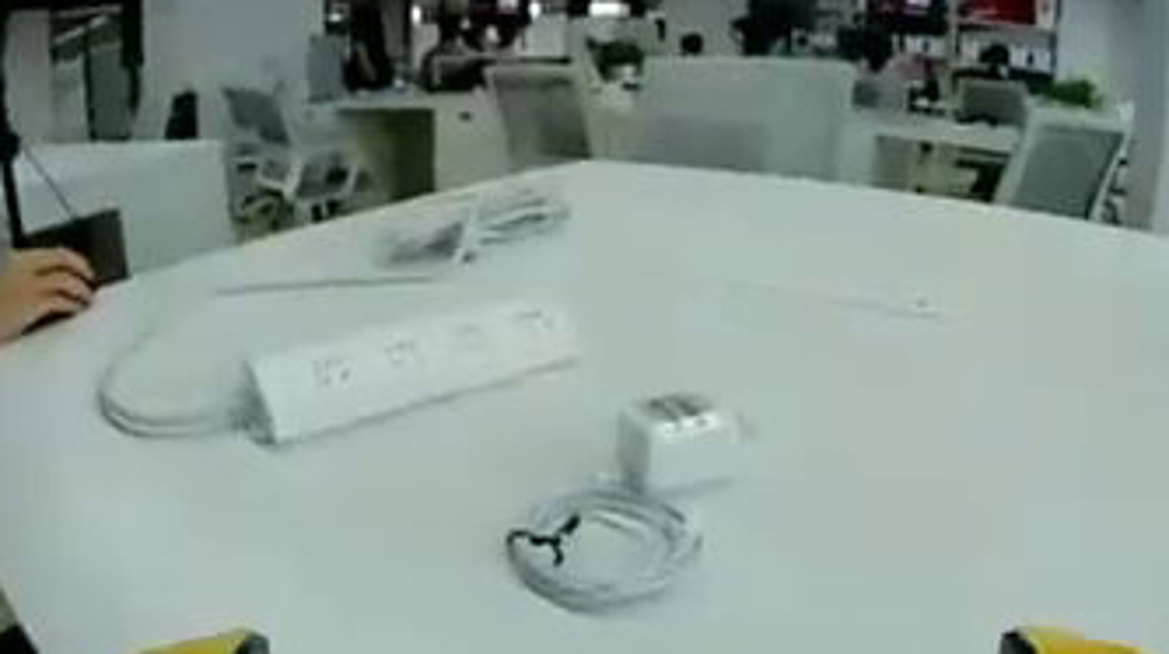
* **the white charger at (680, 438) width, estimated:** 5.6cm
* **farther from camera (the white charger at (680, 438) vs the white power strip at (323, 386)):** The white power strip
